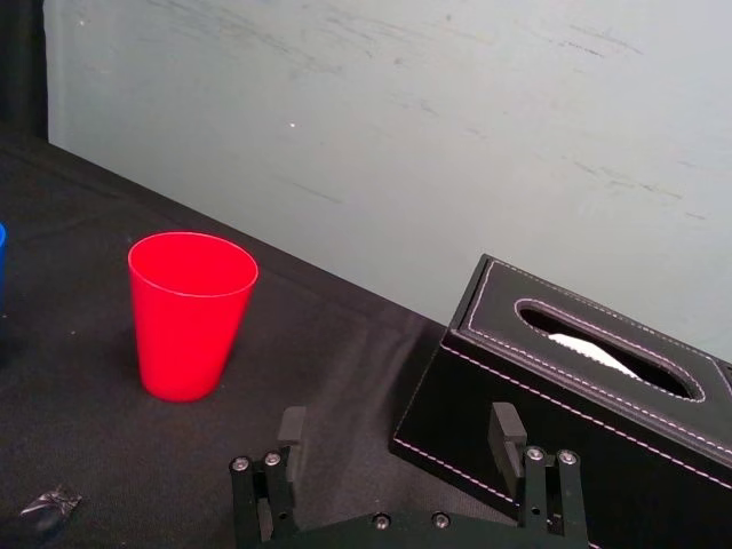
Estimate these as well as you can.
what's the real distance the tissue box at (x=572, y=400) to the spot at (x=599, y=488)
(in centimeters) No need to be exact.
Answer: 6 cm
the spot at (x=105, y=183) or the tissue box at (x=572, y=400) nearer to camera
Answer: the tissue box at (x=572, y=400)
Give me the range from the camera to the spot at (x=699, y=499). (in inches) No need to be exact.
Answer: 9 in
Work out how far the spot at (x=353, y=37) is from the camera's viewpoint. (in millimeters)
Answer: 616 mm
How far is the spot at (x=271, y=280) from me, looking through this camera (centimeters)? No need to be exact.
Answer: 39 cm
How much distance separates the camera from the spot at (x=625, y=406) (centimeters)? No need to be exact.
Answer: 22 cm
